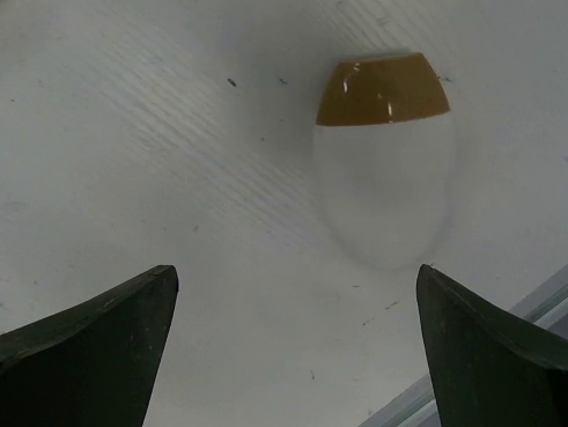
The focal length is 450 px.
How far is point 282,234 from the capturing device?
22.9 cm

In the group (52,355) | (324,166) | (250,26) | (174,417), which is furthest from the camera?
(174,417)

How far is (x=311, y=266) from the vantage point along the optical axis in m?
0.24

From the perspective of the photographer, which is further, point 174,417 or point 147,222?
point 174,417

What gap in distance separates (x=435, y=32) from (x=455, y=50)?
0.038 ft

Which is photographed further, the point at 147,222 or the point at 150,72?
the point at 147,222

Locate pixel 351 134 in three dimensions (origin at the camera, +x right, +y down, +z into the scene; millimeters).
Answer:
(31, -36, 207)

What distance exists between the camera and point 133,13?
0.620ft

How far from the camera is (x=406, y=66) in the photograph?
17.6 cm

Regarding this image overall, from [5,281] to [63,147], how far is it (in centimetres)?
8.6

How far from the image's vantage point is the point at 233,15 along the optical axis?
0.19 meters

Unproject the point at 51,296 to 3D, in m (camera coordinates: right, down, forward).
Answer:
(-0.124, 0.045, 0.249)

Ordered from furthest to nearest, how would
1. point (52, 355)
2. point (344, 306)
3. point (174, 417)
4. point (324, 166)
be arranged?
point (174, 417)
point (344, 306)
point (324, 166)
point (52, 355)

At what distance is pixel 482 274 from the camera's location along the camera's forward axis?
236mm

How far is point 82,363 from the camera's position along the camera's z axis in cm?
9.2

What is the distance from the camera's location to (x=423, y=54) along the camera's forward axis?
0.627ft

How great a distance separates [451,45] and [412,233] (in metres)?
0.09

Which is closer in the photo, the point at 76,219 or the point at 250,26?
the point at 250,26

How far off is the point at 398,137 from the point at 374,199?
32 mm

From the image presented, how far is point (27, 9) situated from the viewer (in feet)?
0.62

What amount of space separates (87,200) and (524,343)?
0.665 feet

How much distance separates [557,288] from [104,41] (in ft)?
0.84

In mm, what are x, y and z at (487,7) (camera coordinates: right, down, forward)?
(84, -85, 183)
